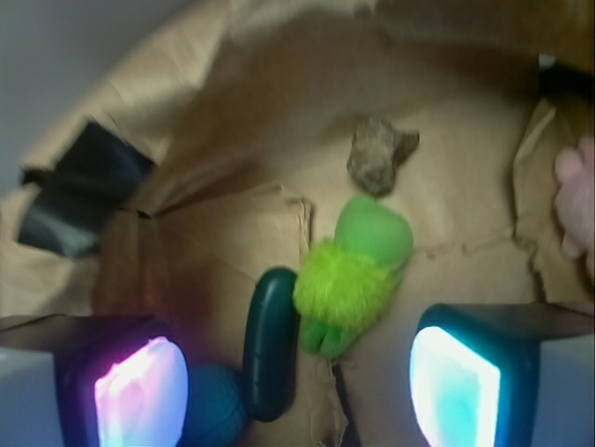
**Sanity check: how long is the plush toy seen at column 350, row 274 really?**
Roughly 7.6 centimetres.

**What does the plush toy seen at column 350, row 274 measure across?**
Somewhere near 4.2 centimetres.

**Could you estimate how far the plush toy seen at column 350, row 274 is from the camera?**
That's 13.4 centimetres.

